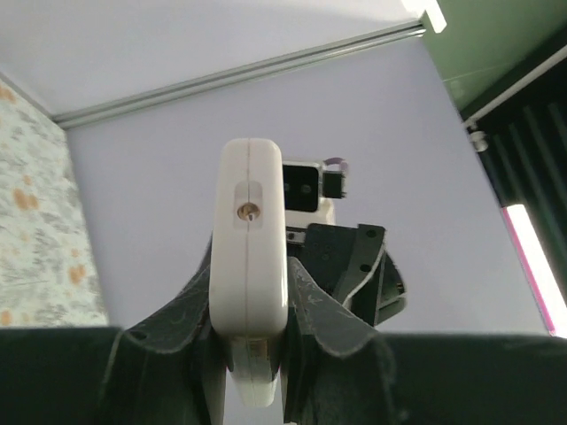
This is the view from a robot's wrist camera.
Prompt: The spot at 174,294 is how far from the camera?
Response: 844 mm

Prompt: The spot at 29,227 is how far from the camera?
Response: 596 mm

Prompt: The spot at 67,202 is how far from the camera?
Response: 771 mm

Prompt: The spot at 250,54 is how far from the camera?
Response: 903 mm

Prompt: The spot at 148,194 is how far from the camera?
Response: 885 mm

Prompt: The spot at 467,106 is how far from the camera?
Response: 2481 mm

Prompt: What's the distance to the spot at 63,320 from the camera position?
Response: 615 mm

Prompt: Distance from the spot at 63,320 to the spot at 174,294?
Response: 261 mm

